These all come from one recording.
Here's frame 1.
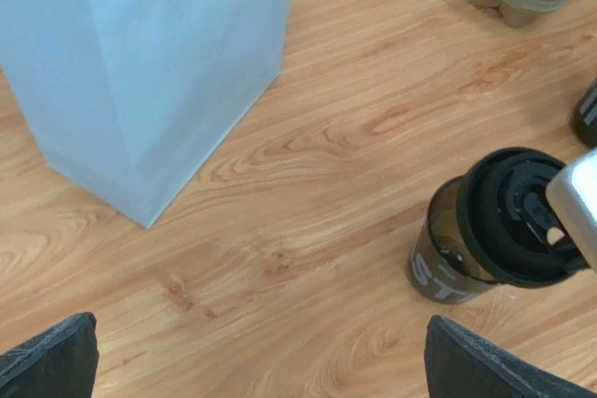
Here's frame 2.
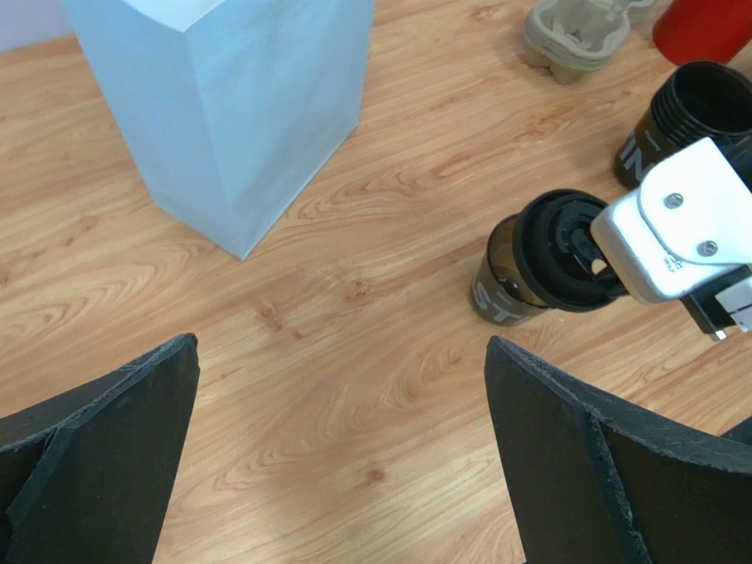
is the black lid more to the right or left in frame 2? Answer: right
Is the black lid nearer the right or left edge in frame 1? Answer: right
